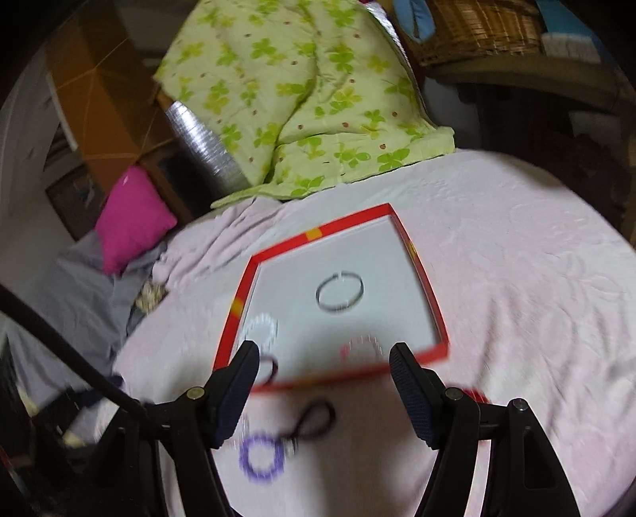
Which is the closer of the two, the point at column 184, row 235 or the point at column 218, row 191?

point at column 184, row 235

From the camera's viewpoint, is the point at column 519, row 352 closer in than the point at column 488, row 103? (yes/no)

yes

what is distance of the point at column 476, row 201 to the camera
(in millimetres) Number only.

337

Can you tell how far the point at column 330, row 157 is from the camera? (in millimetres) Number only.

705

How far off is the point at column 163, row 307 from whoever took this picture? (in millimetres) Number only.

584

